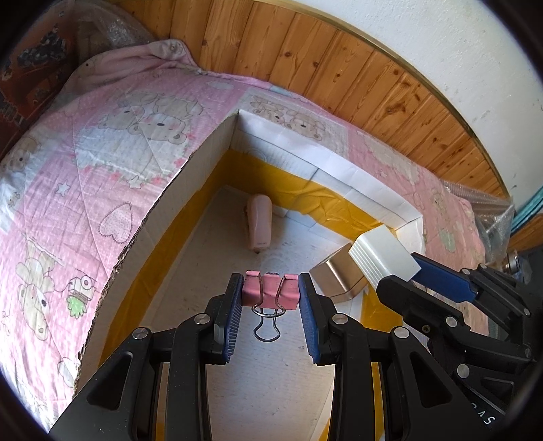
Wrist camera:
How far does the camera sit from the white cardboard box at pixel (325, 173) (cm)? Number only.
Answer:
19.2
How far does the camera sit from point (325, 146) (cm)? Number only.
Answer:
37.7
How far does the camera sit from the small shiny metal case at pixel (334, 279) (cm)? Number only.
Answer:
21.2
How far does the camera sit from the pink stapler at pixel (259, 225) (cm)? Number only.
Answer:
22.1
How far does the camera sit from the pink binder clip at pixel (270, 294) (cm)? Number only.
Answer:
11.1
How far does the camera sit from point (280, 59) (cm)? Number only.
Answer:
36.2
